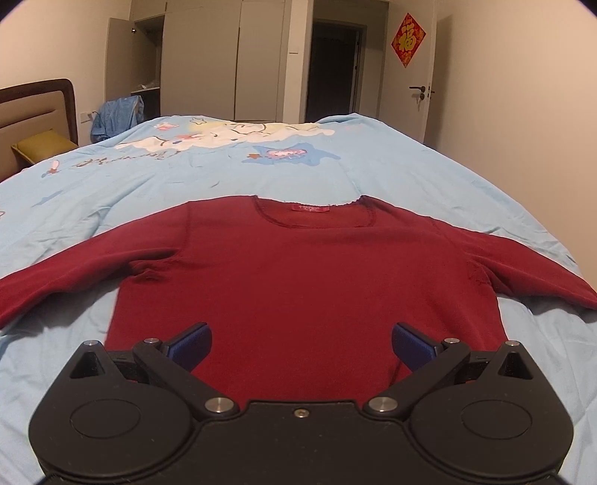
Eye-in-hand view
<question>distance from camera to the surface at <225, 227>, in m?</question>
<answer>0.348 metres</answer>
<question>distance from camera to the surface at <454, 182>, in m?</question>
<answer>0.628 metres</answer>
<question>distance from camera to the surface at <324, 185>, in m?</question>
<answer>0.546 metres</answer>
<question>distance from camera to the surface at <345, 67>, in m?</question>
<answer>3.568 metres</answer>
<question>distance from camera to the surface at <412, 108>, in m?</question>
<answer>2.016 metres</answer>
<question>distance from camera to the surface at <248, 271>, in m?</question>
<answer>0.286 metres</answer>
